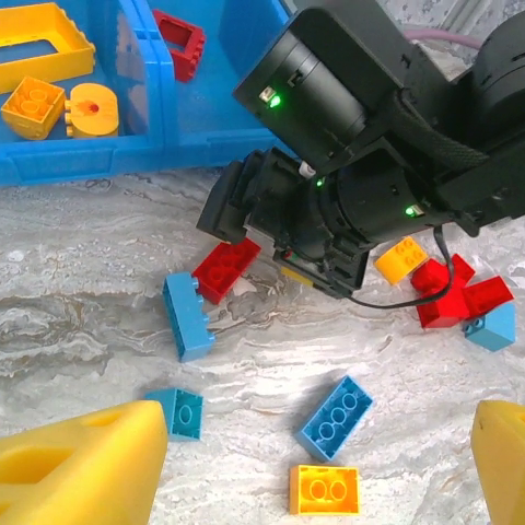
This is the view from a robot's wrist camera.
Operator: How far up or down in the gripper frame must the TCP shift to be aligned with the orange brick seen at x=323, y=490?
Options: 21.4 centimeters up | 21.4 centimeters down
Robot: 21.4 centimeters down
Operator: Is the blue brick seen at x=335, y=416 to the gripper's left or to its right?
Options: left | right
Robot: right
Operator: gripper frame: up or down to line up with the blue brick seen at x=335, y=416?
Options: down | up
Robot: down
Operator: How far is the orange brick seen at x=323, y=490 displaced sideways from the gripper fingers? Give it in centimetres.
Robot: 0.5 centimeters to the right
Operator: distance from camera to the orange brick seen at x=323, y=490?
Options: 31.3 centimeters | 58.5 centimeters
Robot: 31.3 centimeters
